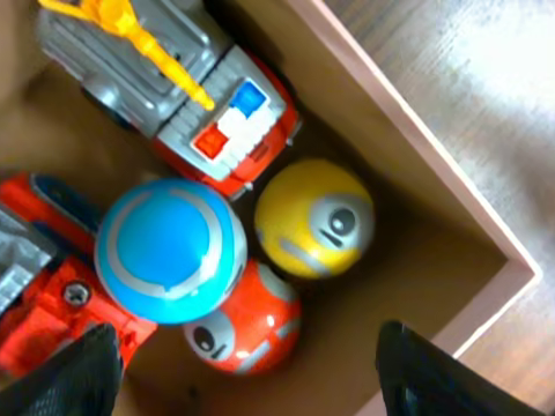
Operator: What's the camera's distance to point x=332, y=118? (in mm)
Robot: about 164 mm
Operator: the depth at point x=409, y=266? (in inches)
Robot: about 6.9 in
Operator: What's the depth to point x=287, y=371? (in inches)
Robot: about 7.5 in
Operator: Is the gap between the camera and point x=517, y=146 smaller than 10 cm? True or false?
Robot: false
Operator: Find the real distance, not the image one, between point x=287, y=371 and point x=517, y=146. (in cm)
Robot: about 19.5 cm
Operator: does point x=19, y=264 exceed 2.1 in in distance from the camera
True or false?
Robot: true
